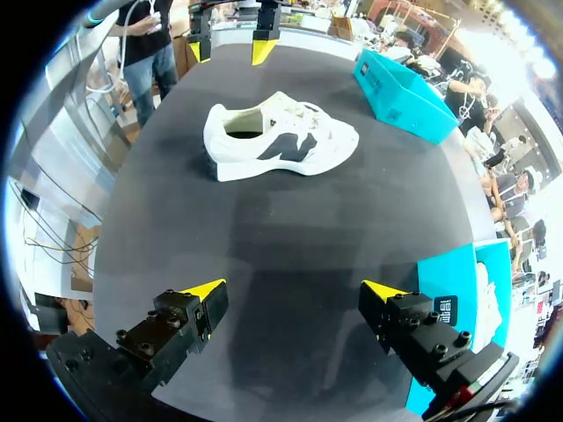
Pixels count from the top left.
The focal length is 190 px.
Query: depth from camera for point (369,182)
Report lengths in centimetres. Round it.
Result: 36
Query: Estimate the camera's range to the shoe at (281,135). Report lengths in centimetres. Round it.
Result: 24
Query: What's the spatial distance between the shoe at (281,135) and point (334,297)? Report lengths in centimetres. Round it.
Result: 25
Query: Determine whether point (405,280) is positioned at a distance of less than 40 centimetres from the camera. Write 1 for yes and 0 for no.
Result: 1
